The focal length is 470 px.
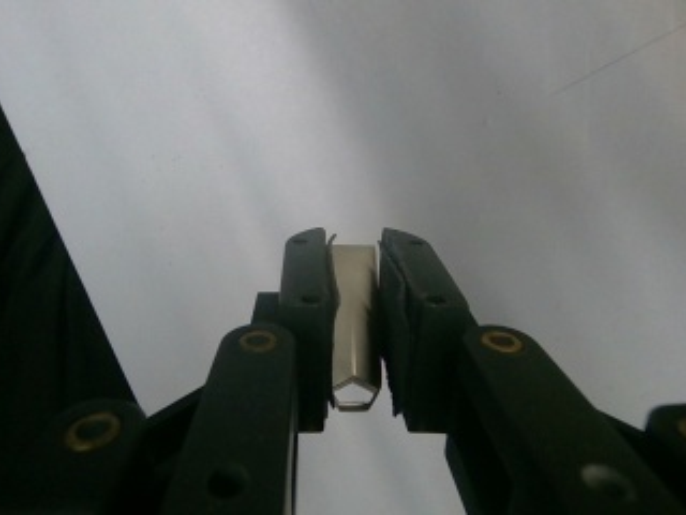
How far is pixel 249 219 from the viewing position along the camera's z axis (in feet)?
0.637

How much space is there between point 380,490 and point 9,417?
211 millimetres

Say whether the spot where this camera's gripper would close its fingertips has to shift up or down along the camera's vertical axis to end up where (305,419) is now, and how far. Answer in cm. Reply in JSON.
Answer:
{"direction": "down", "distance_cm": 2.1}

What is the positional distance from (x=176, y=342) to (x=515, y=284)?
14.1 centimetres

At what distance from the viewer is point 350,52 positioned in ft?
0.648

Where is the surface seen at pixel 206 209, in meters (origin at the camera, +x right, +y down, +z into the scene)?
(-0.058, -0.020, 0.195)

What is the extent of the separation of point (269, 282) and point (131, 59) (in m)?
0.115

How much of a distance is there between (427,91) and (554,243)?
8.1cm

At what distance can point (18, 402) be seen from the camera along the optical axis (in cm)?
25.1

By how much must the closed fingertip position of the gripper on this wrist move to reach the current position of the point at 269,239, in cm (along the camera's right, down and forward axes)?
(-3.3, -1.4, 8.1)

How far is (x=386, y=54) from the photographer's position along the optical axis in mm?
197

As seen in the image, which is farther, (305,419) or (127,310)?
(127,310)

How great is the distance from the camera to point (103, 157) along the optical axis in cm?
19.6

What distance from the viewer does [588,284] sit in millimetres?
191

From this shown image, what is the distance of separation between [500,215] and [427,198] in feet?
0.099

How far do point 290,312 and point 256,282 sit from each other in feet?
0.393

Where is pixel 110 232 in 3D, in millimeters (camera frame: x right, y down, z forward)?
(-100, -11, 194)

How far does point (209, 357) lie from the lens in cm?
19.2

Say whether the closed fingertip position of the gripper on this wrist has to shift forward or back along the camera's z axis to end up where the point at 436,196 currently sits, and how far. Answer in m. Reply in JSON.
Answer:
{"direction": "forward", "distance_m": 0.081}

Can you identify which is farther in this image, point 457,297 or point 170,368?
point 170,368

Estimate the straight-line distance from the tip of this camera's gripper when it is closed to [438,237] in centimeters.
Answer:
8.9

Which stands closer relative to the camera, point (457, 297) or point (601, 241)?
point (457, 297)

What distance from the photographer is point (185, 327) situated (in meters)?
0.192

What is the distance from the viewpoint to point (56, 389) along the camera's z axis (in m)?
0.253

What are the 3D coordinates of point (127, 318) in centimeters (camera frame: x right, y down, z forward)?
(-9.2, 2.6, 19.3)
